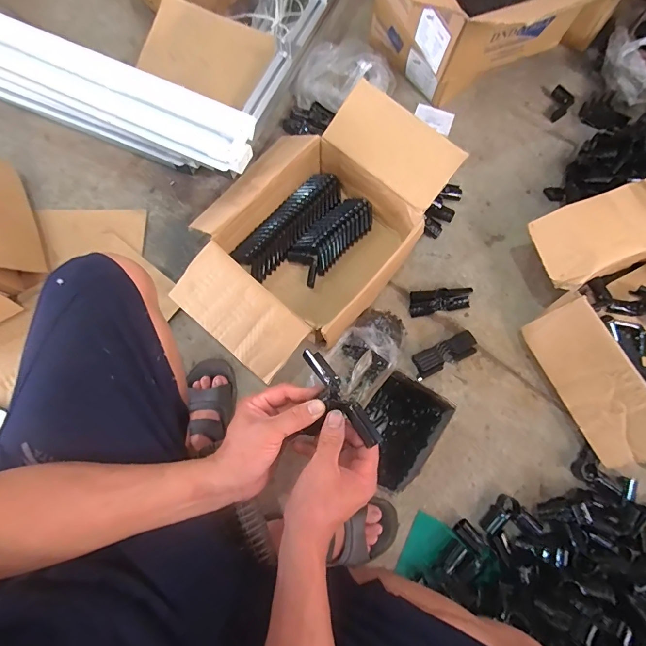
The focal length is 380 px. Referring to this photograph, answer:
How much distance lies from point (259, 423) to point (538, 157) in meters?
0.958

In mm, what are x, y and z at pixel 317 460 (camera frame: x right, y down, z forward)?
(-5, 141, 386)

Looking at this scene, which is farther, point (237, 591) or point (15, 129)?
point (15, 129)

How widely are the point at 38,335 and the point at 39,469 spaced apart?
0.437 ft

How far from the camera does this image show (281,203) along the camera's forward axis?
2.783 ft

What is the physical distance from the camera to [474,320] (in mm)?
822

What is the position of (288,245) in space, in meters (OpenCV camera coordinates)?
(-0.076, -0.170, 0.830)

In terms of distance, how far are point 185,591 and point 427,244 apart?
0.763 m

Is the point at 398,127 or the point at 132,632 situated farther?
the point at 398,127

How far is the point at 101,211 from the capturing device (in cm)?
88.3

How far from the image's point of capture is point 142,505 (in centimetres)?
36.9

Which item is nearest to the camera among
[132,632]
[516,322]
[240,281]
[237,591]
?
[132,632]

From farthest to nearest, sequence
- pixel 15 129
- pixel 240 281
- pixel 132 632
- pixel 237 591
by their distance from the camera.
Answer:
pixel 15 129 → pixel 240 281 → pixel 237 591 → pixel 132 632

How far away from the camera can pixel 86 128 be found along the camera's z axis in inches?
33.80

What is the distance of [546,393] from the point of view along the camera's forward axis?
0.776 m

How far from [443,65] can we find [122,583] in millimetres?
1007

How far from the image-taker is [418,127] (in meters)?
0.738

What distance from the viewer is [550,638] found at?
1.914 feet

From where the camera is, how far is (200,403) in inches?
29.24

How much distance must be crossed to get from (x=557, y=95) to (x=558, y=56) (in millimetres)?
151

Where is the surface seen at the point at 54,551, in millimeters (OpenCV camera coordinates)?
(-249, 212, 351)

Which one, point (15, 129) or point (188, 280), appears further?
point (15, 129)

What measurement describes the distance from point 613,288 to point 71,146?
1271 mm
